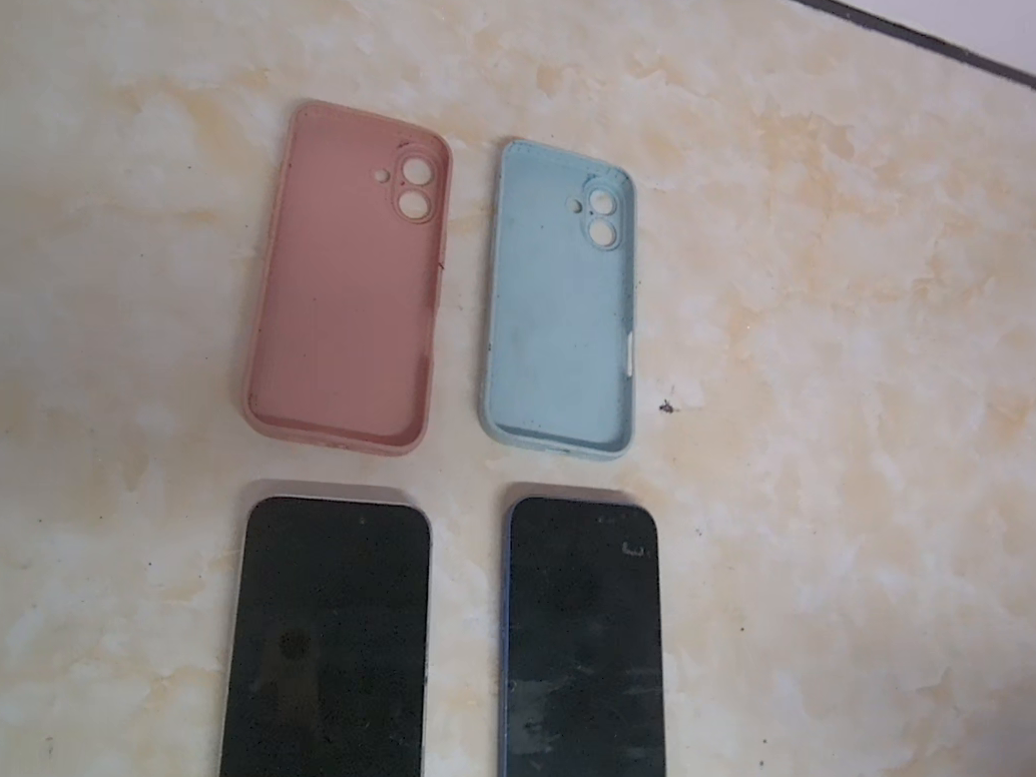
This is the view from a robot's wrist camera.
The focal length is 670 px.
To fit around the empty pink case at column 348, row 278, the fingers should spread eight centimetres.
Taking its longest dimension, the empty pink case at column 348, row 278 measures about fifteen centimetres.
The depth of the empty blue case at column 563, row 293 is thirty-three centimetres.
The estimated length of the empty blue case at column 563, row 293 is fifteen centimetres.
